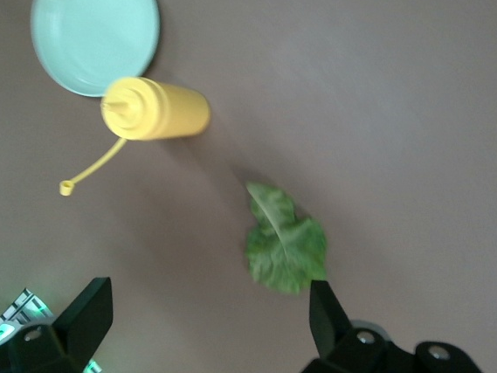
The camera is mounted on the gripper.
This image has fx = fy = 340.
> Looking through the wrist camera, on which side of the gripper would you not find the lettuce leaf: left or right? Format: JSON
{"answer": "left"}
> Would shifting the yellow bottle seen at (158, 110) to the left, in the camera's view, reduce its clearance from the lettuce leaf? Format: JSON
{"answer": "no"}
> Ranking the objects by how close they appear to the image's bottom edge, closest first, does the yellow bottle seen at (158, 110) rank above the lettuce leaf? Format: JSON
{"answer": "no"}
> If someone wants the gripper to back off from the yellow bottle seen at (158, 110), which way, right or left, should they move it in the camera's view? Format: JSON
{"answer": "right"}
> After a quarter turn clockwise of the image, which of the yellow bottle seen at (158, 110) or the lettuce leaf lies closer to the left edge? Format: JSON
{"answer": "the lettuce leaf"}
